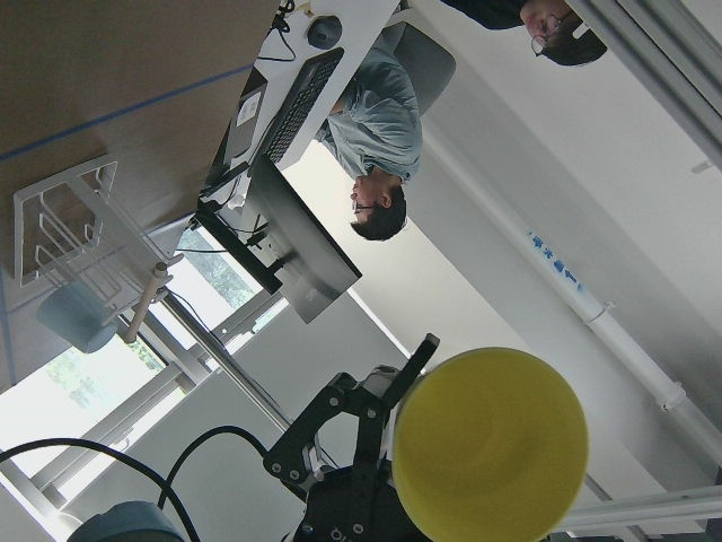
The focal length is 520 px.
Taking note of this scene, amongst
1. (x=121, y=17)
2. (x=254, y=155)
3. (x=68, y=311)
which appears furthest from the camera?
(x=254, y=155)

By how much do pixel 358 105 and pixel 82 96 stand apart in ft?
4.281

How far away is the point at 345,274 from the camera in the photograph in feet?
3.510

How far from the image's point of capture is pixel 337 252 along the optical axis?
1.040m

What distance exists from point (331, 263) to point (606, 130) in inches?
73.02

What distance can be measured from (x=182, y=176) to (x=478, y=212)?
1883 mm

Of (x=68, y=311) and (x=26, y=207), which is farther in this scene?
(x=68, y=311)

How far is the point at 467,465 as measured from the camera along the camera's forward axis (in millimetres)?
286

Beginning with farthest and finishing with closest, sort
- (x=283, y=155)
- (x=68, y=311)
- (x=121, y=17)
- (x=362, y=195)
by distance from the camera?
1. (x=362, y=195)
2. (x=283, y=155)
3. (x=68, y=311)
4. (x=121, y=17)

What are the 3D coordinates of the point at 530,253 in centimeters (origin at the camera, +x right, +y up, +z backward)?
(81.7, 9.9, -253.3)

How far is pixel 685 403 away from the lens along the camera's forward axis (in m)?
2.522

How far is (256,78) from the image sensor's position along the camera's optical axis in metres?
0.958

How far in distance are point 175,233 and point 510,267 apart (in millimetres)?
1797

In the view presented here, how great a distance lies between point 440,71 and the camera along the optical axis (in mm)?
1975

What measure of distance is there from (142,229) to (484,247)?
6.011 feet

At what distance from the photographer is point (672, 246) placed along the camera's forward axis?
97.95 inches

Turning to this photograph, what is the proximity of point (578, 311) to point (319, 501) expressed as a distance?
8.138ft

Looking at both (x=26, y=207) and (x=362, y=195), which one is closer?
(x=26, y=207)

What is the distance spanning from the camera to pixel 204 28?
626mm

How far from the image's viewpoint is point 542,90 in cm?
245.4

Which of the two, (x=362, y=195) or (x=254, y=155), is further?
(x=362, y=195)

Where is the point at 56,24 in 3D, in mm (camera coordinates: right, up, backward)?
(-267, 219, -457)

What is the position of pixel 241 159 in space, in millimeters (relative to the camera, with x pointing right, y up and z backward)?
(-304, 290, -1335)
